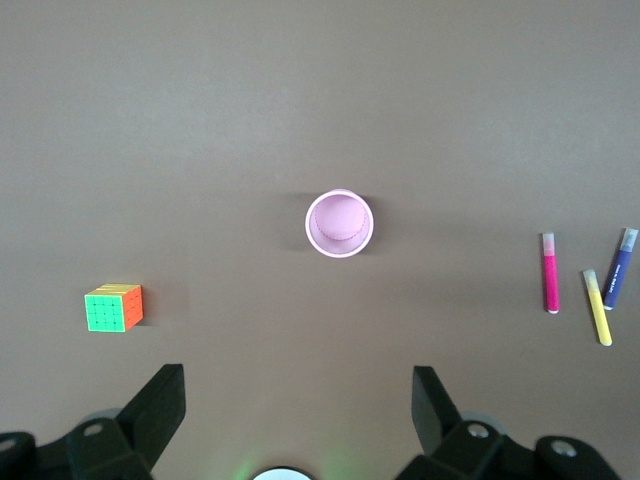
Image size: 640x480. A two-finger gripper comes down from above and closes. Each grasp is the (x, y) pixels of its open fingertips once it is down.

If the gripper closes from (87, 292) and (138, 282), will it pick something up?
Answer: Yes

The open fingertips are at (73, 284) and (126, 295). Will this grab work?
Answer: No

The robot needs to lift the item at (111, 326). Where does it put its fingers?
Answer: [[98, 284], [132, 330]]

